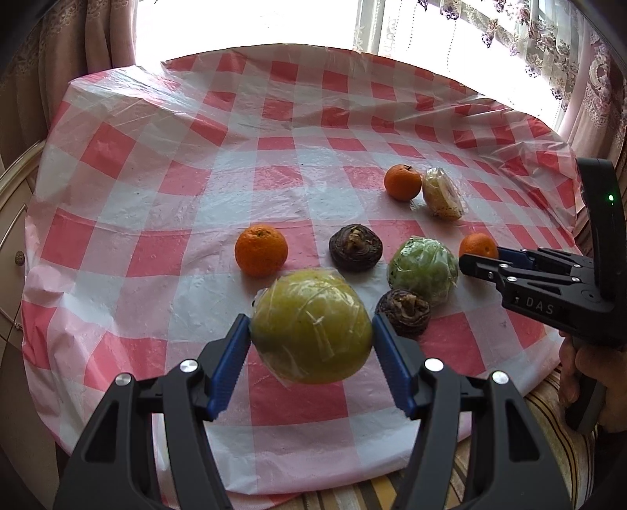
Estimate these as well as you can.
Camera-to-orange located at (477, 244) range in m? About 0.177 m.
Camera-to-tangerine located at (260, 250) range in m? About 0.163 m.
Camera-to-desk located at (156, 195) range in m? About 0.222 m.
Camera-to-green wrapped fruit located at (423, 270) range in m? About 0.162 m.
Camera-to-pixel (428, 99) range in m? About 0.448 m.
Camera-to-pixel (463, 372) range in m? About 0.136 m.
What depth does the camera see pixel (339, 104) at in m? Roughly 0.417 m.
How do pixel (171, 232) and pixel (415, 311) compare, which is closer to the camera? Looks like pixel (415, 311).
